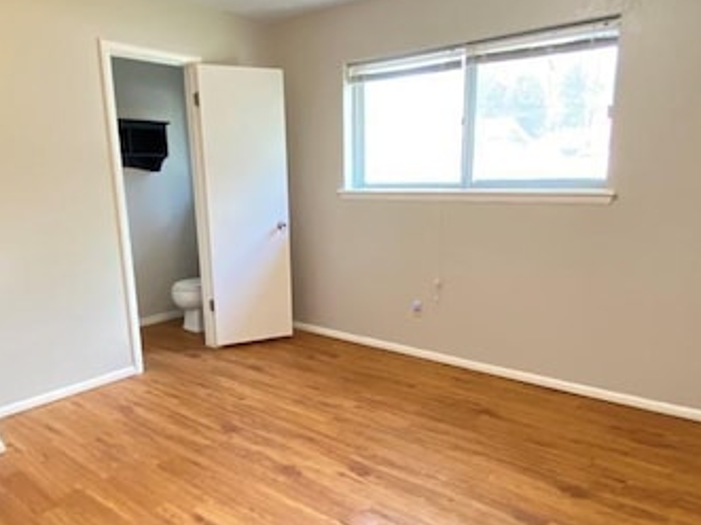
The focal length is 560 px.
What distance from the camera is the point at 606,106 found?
2.92 meters

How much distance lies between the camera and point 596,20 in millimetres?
2868

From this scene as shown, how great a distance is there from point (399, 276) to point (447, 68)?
134 centimetres

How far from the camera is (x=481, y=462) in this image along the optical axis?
244cm

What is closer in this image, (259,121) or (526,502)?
(526,502)

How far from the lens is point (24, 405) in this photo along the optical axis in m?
3.01

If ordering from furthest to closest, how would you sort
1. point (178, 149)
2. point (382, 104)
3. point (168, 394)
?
point (178, 149) → point (382, 104) → point (168, 394)

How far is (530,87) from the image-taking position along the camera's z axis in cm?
318

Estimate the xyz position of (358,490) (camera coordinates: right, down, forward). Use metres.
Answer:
(0.03, 0.94, 2.24)

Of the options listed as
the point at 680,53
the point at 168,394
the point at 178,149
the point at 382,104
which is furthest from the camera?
the point at 178,149

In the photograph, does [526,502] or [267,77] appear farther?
[267,77]

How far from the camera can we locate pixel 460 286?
3529 millimetres

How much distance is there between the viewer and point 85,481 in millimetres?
2318

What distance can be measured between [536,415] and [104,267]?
8.62ft

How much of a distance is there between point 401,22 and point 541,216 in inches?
59.1

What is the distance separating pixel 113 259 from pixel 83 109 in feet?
2.89

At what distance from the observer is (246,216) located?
13.0 ft

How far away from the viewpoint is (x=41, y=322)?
3096 mm

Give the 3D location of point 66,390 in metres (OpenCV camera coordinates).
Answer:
(-1.68, 0.77, 3.20)

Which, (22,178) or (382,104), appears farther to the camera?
(382,104)

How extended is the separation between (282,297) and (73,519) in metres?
2.34

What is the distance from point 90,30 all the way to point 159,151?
5.23ft

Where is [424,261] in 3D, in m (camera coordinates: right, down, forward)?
(0.48, 0.01, 3.69)
